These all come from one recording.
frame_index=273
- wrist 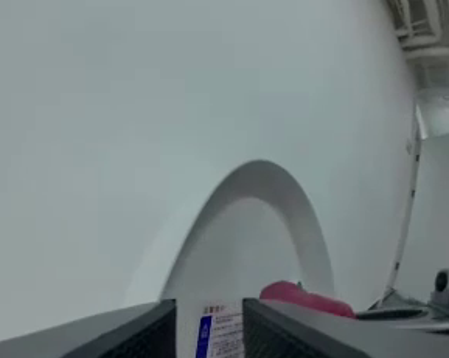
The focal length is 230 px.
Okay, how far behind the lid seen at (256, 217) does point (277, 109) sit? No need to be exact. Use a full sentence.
The difference in camera distance, point (277, 109) minus the lid seen at (256, 217), is 13 cm.

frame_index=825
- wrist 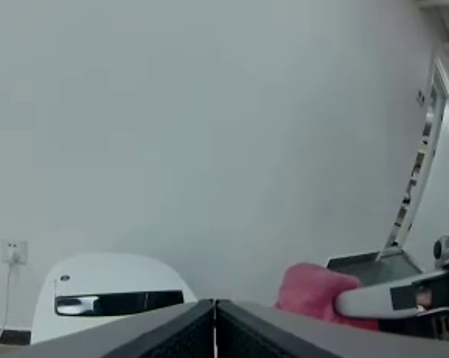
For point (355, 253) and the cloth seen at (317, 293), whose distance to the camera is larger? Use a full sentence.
Of point (355, 253) and the cloth seen at (317, 293), the camera is farther from point (355, 253).

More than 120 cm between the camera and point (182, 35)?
no

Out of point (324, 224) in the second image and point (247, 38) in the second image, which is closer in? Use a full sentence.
Of point (324, 224) in the second image and point (247, 38) in the second image, the one in front from the camera's view is point (247, 38) in the second image.

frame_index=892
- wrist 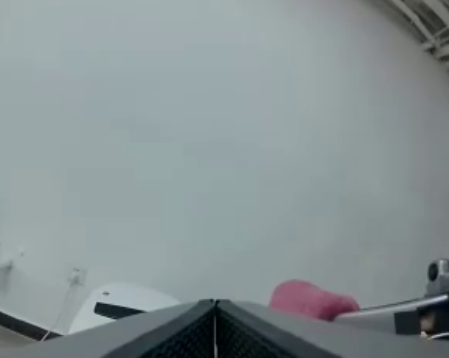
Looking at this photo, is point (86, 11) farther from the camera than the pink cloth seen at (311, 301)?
yes

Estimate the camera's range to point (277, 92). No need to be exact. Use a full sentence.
In this image, the depth of point (277, 92) is roughly 110 cm.

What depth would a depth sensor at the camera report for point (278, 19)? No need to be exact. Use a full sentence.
In this image, the depth of point (278, 19) is roughly 112 cm.

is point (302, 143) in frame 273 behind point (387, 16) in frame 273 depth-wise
no

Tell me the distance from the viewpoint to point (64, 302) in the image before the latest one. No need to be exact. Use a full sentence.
The estimated depth of point (64, 302) in the image before the latest one from the camera is 38 cm.

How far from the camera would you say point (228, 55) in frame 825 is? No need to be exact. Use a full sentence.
The distance from the camera to point (228, 55) in frame 825 is 75 cm.

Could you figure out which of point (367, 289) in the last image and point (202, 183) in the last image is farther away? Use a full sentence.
Checking point (367, 289) in the last image against point (202, 183) in the last image, the farther from the camera turns out to be point (367, 289) in the last image.

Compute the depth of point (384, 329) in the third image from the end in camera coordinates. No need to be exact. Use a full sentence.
The camera sees point (384, 329) in the third image from the end at a depth of 7 cm.

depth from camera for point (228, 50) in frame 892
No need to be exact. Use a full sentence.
The range from the camera to point (228, 50) in frame 892 is 105 cm.

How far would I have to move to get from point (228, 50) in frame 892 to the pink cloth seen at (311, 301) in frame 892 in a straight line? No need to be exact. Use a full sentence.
From point (228, 50) in frame 892 to the pink cloth seen at (311, 301) in frame 892 it is 113 cm.

